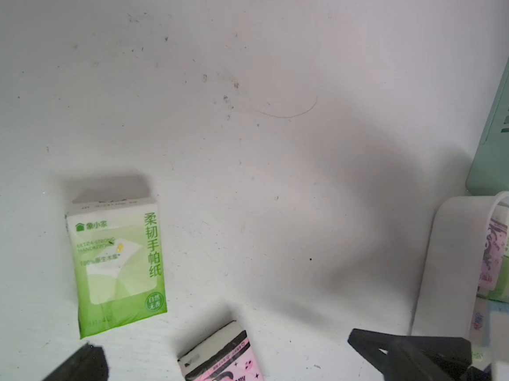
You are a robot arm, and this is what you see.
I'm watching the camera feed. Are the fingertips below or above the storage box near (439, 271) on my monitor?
below
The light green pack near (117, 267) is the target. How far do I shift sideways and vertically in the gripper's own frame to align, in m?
left by 0.080m and down by 0.035m
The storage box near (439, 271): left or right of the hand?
right
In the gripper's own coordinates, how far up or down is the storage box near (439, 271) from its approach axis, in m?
down by 0.153m
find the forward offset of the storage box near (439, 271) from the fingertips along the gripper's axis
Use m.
around 0.211m
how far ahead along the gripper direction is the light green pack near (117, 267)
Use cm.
around 8.2cm
